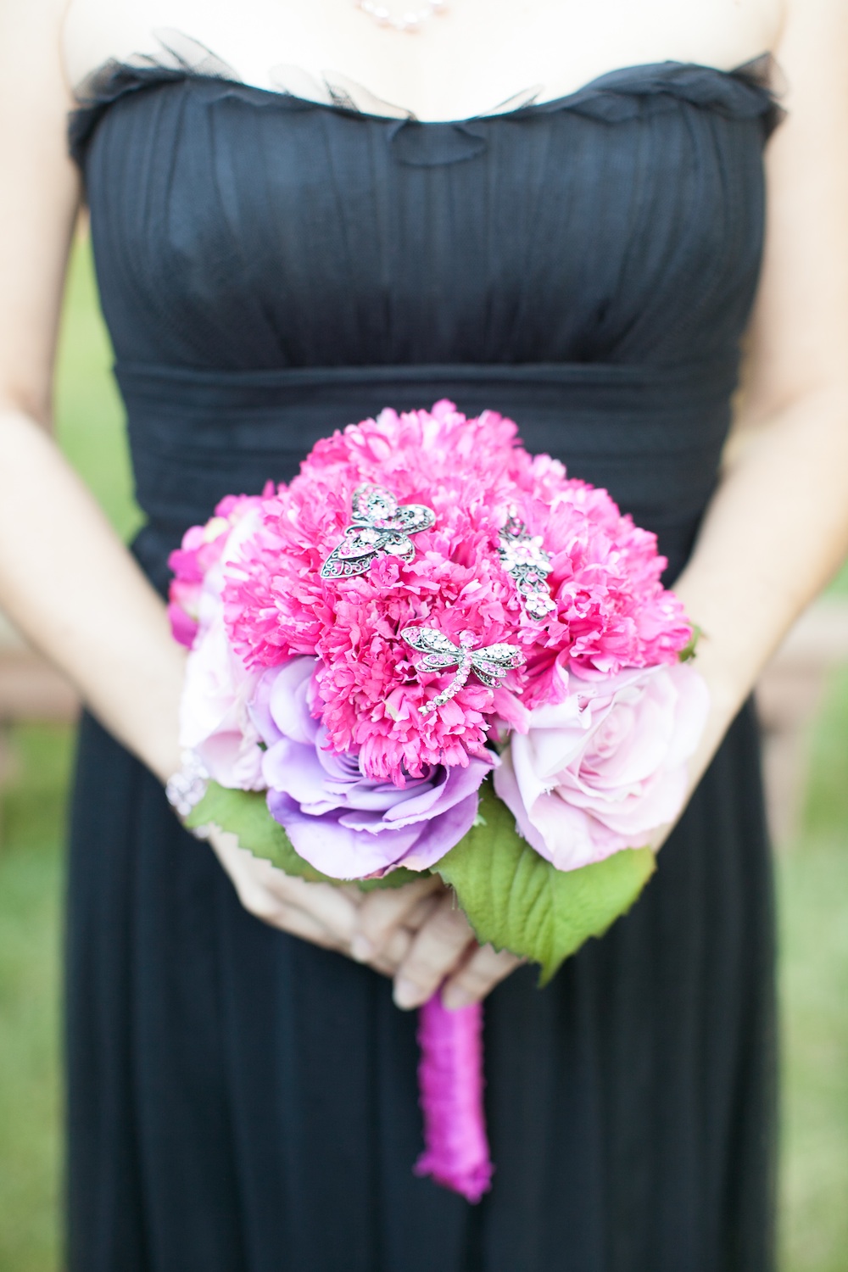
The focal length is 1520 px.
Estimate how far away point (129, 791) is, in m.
0.84
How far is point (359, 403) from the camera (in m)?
0.75
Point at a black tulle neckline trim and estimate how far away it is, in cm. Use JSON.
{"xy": [583, 99], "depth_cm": 71.8}
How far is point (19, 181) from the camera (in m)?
0.76
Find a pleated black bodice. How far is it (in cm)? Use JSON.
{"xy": [425, 276], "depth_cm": 73.3}
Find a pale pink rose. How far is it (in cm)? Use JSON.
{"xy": [220, 689], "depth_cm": 60.6}
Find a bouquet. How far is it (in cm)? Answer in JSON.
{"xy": [443, 701], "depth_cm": 54.1}
